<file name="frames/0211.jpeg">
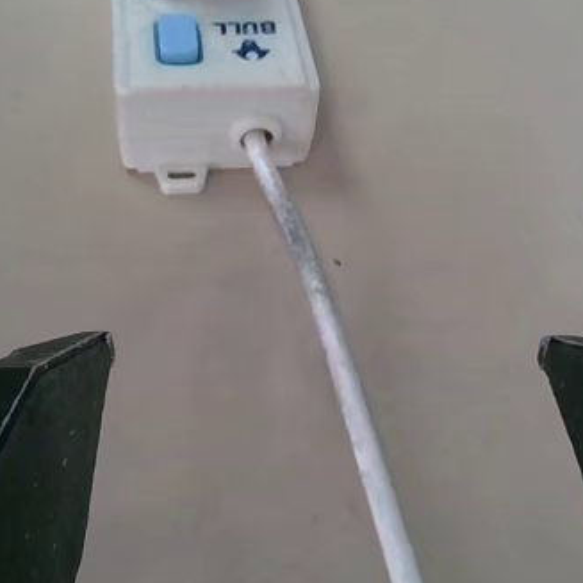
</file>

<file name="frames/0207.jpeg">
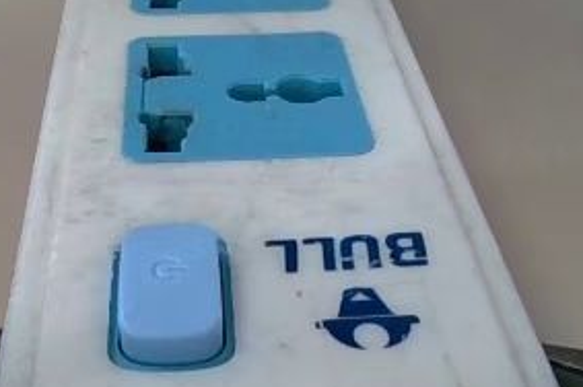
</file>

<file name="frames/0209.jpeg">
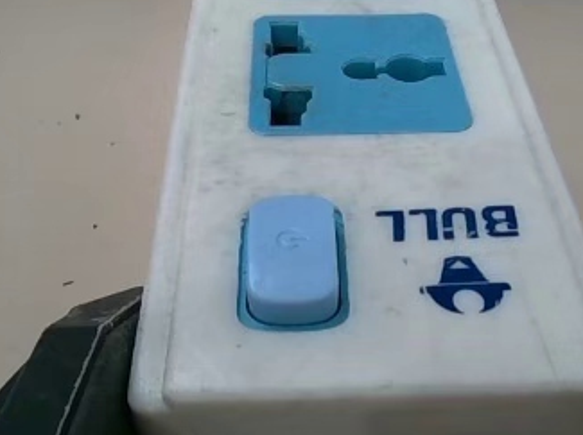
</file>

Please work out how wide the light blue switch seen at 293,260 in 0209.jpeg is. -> 11 mm
